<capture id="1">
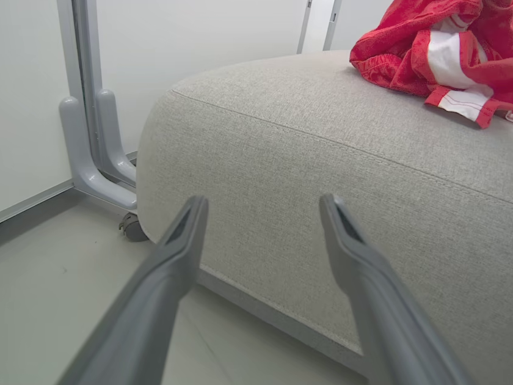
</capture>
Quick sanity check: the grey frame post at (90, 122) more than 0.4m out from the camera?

yes

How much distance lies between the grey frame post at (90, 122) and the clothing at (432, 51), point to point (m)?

0.611m

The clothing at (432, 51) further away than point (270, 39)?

no

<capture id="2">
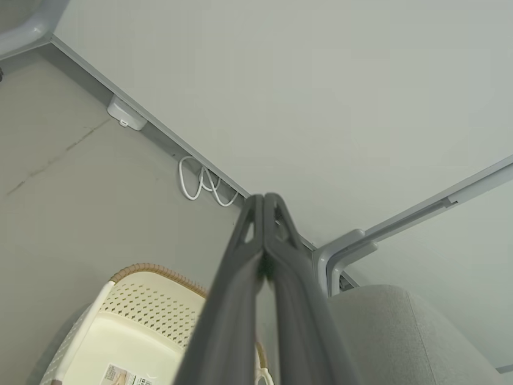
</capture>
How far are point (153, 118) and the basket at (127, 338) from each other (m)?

0.493m

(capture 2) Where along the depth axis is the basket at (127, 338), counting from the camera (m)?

0.506m

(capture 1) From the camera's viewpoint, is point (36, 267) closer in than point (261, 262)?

no

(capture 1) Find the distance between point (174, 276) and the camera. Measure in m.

0.079m

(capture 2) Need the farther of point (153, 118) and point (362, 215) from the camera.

point (362, 215)

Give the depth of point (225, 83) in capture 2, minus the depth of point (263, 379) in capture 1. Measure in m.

0.251m

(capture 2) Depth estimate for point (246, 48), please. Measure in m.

0.618m

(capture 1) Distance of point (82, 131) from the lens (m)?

0.592m

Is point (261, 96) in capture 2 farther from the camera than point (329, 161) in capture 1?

yes

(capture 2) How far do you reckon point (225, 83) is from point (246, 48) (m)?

0.090m

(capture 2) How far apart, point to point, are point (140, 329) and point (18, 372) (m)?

0.168m

